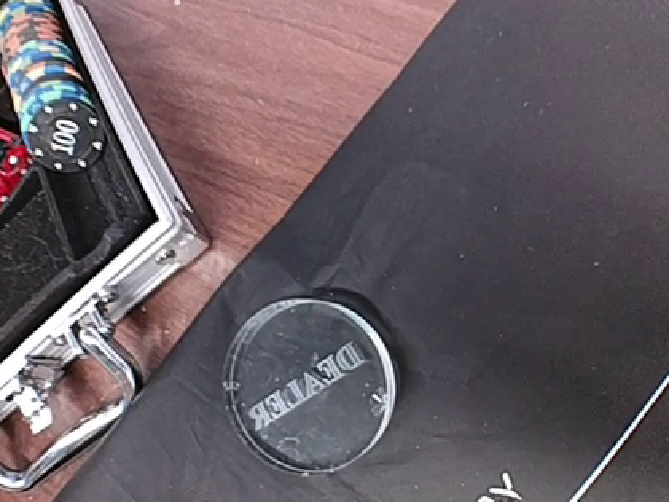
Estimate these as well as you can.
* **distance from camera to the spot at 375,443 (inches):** 6.8
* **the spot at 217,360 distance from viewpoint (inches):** 7.6
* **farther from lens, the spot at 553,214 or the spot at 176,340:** spot at 176,340
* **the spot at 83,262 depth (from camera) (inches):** 7.4
